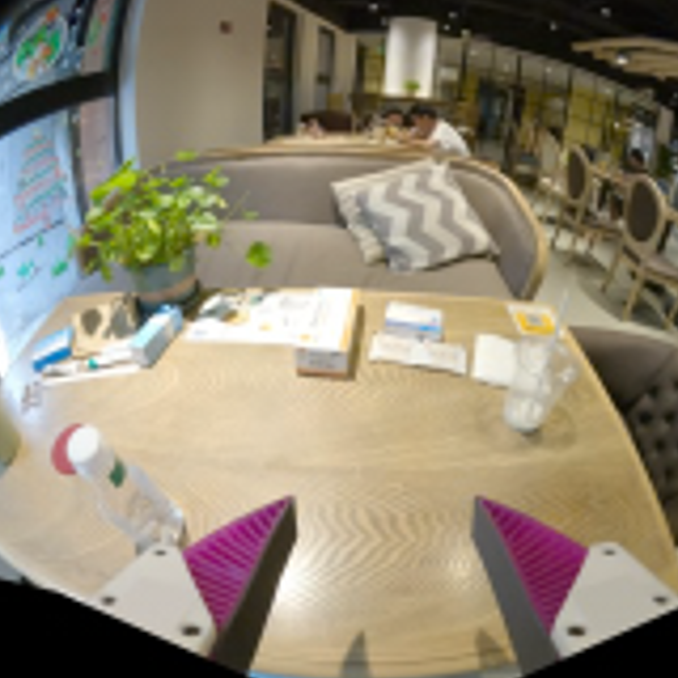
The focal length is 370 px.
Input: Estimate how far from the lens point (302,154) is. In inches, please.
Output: approx. 56.2 inches
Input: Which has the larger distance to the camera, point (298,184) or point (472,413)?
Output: point (298,184)
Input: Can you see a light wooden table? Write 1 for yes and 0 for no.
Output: 1
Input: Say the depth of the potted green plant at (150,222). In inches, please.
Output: approx. 20.3 inches
